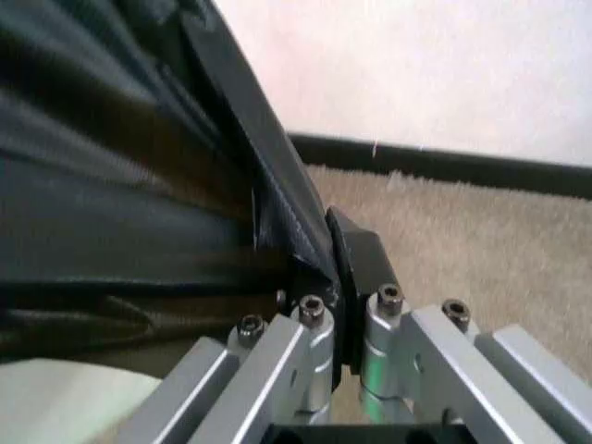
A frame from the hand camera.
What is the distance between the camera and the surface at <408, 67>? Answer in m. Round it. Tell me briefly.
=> 0.39 meters, roughly.
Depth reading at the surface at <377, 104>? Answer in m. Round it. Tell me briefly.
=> 0.44 meters, roughly.
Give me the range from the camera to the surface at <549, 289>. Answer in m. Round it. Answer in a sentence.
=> It's roughly 0.46 meters from the lens.
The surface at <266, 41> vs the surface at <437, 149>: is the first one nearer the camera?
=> yes
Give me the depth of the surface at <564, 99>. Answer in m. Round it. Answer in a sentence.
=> It's 0.38 meters away.
